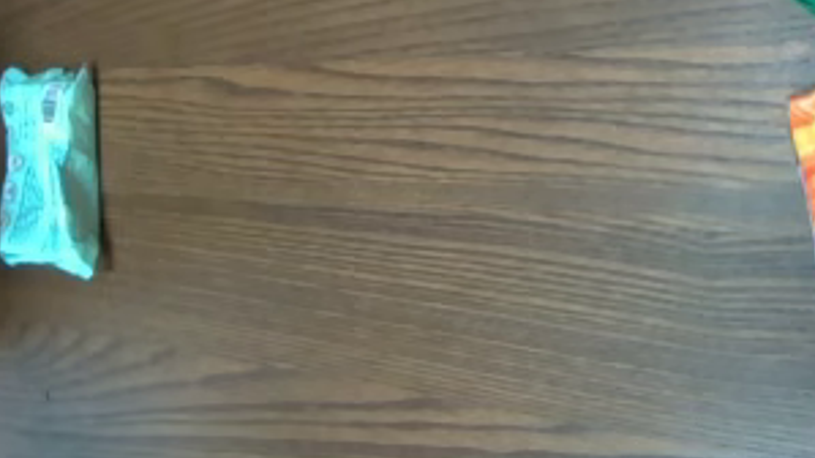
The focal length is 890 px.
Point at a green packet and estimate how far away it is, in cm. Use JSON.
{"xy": [50, 197], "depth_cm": 52.7}
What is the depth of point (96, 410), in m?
0.571
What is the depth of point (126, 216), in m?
0.531
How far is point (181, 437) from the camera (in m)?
0.530
